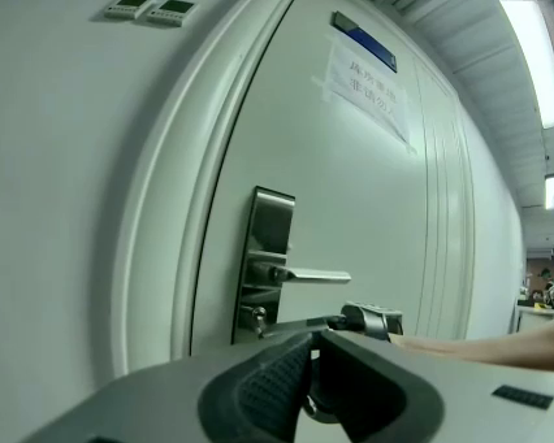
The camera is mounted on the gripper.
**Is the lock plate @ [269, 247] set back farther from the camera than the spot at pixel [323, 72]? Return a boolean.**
False

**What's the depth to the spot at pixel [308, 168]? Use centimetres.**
Roughly 35.0 centimetres.

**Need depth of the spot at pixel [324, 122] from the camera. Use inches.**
Roughly 14.8 inches.

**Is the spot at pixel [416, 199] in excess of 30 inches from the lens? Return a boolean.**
False

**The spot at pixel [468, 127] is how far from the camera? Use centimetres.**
Roughly 73.6 centimetres.

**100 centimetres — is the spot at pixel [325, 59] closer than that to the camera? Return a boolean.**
True

